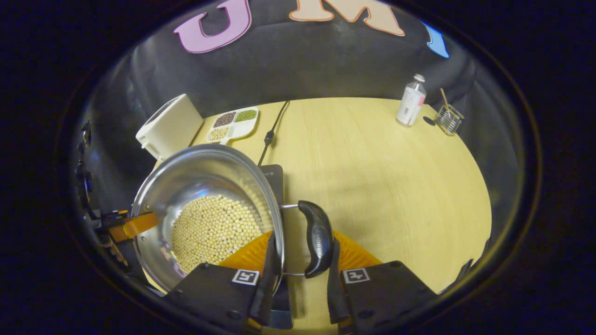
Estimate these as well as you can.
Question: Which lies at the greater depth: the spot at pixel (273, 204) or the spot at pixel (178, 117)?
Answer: the spot at pixel (178, 117)

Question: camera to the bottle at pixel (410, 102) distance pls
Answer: 272 millimetres

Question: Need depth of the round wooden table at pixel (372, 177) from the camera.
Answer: 275 millimetres

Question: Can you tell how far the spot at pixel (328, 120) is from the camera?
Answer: 384 millimetres

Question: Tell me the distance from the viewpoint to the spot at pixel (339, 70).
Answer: 355 millimetres

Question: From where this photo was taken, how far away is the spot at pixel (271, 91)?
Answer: 422 millimetres

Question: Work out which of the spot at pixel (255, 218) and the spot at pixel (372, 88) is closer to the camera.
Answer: the spot at pixel (255, 218)

